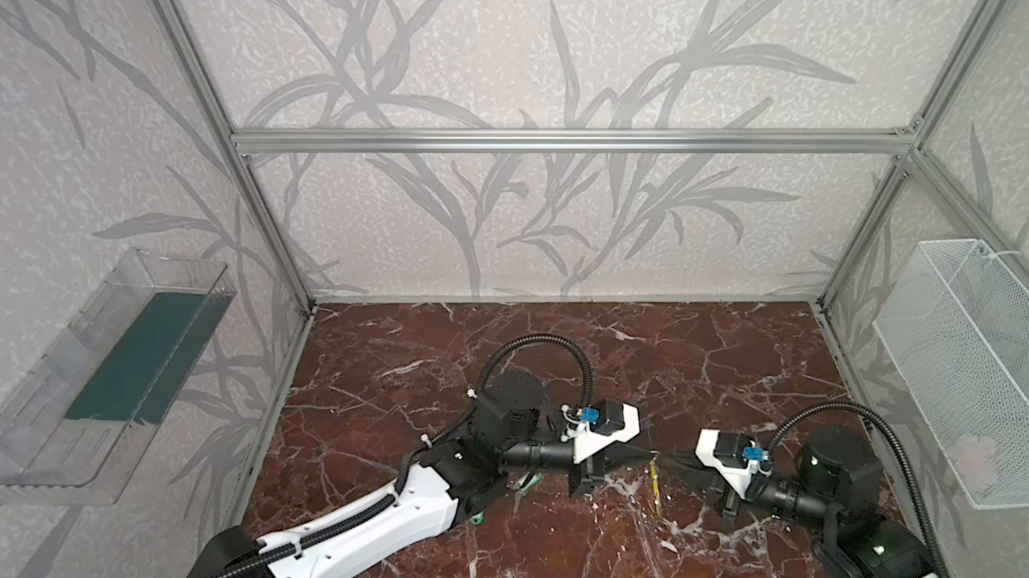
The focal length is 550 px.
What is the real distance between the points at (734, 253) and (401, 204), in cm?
71.3
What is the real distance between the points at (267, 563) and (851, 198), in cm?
115.3
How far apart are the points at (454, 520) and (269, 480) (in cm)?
54.6
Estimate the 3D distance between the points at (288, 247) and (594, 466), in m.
0.856
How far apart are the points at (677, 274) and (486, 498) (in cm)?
81.5
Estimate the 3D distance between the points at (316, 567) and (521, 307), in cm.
84.1
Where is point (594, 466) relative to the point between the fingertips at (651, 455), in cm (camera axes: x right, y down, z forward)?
-7.6, 0.2, -5.5
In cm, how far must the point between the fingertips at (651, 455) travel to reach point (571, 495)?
11.1
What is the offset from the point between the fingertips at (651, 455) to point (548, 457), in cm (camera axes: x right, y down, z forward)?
-12.7, -0.6, -4.3
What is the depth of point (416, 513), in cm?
52.7
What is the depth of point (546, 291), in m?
1.265
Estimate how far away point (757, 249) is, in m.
1.190
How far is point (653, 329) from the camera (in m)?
1.187
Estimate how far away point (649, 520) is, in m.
0.915
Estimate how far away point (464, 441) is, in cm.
63.2
